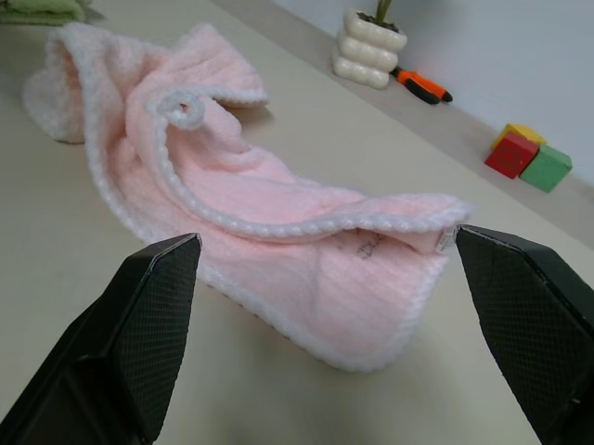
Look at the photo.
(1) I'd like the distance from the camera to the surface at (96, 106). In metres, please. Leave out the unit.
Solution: 0.201
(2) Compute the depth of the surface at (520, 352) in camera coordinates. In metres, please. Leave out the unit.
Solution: 0.074
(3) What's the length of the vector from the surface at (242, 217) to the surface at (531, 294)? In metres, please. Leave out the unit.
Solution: 0.179
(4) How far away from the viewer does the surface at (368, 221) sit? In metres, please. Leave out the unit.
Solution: 0.189
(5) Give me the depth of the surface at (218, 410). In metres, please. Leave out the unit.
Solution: 0.148
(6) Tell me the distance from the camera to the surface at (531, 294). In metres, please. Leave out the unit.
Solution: 0.070
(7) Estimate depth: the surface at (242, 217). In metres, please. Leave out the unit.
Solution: 0.230
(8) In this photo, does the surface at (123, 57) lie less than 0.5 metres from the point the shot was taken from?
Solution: yes
